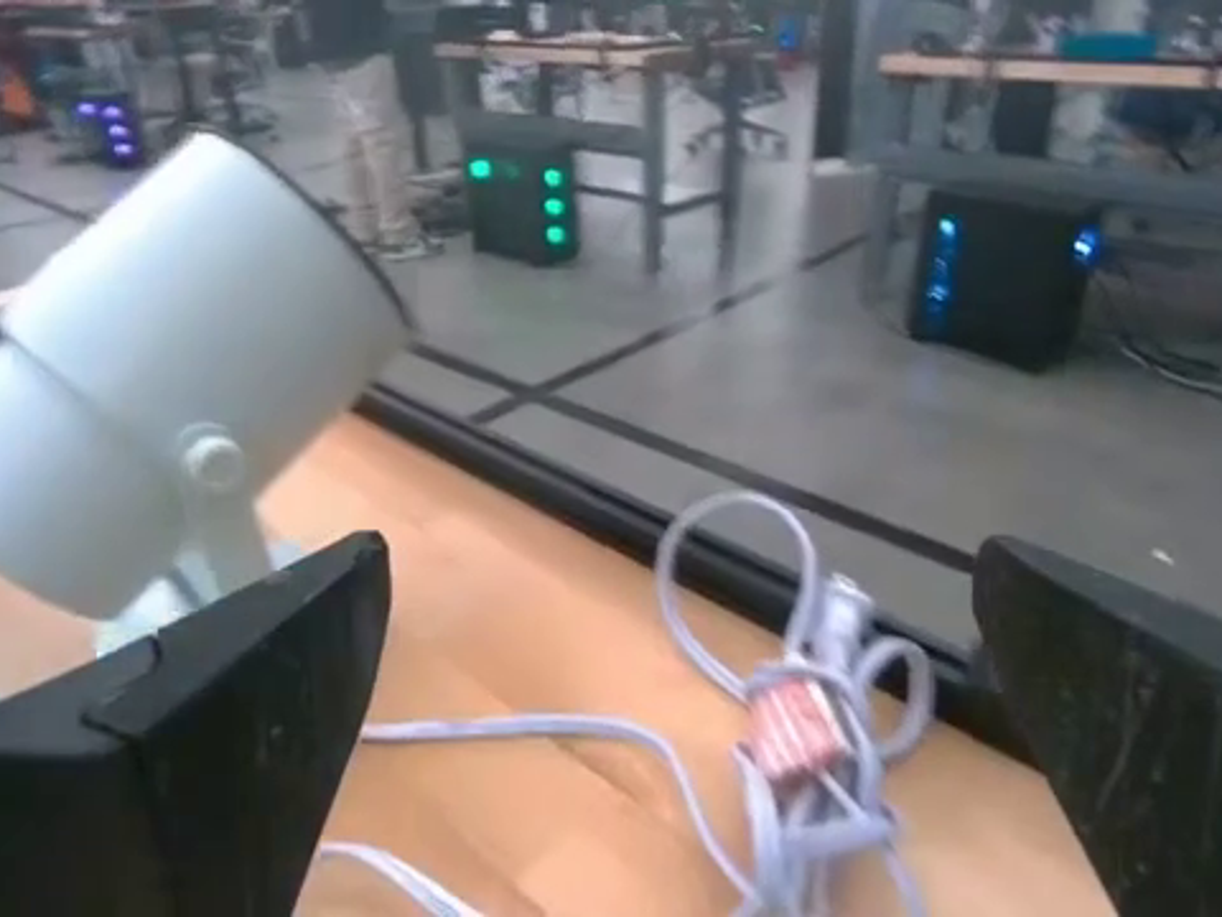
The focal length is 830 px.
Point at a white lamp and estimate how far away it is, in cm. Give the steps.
Position in the image: (212, 322)
Endpoints: (15, 582), (328, 216)
Size in pixels = sqrt((328 - 15)^2 + (582 - 216)^2) = 482 px
Physical size ≈ 15.3 cm
Depth = focal length * physical size / size in pixels = 830 * 15.3 / 482 = 26.3 cm
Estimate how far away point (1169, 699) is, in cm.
7.2
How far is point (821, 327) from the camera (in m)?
2.907
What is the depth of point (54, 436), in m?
0.254
